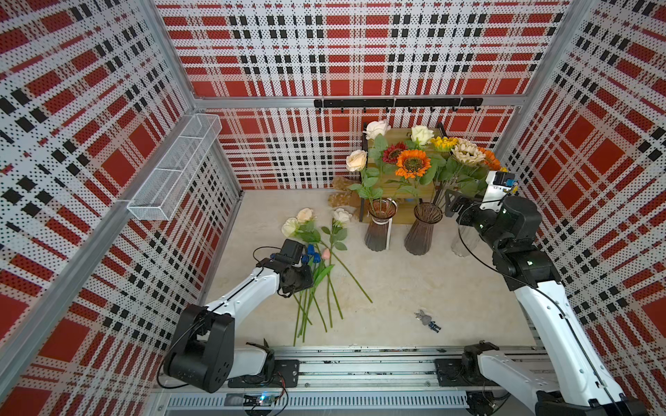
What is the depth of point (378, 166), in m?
0.85
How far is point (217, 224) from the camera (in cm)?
111.8
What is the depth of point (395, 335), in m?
0.82
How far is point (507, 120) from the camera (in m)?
1.00
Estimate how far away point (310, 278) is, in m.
0.80
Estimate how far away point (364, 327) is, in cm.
83.8
